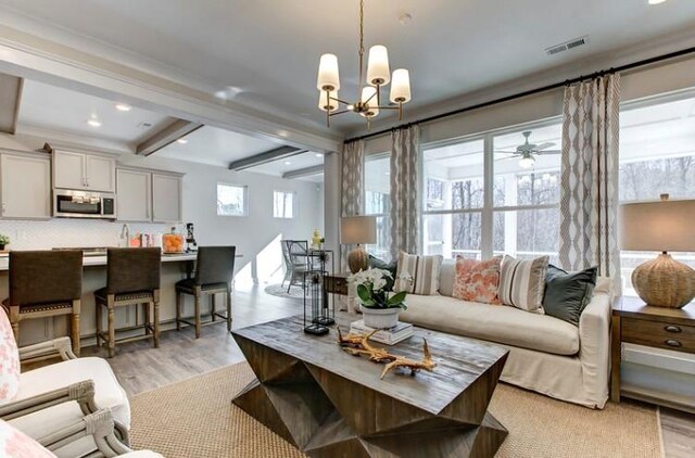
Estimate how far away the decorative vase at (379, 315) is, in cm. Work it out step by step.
Endpoints: (360, 307), (402, 310)
Real size ≈ 26.2 cm
Size in the image = √((402 - 360)² + (310 - 307)²) = 42 px
Focal length ≈ 340 px
Distance from the camera = focal length × real size / size in the image = 340 × 26.2 / 42 = 212.1 cm
